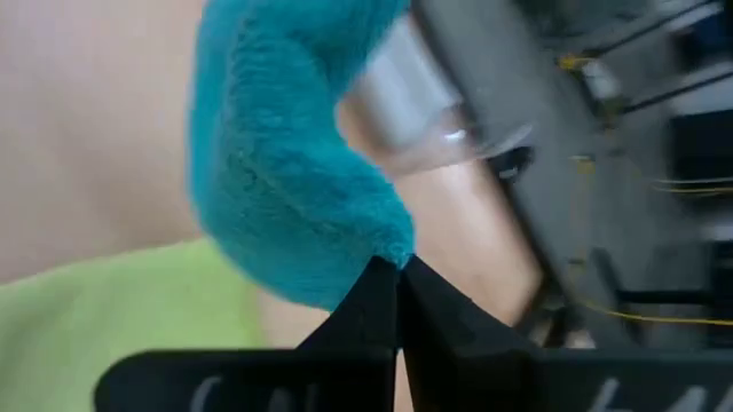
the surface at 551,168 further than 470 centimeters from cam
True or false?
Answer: false
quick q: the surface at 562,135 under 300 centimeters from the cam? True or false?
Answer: true
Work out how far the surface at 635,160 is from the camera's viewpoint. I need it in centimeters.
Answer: approximately 331.9 centimeters
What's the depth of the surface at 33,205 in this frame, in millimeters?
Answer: approximately 211 millimeters
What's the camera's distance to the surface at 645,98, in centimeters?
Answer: approximately 319.6 centimeters
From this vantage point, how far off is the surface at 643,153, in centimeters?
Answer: approximately 343.1 centimeters
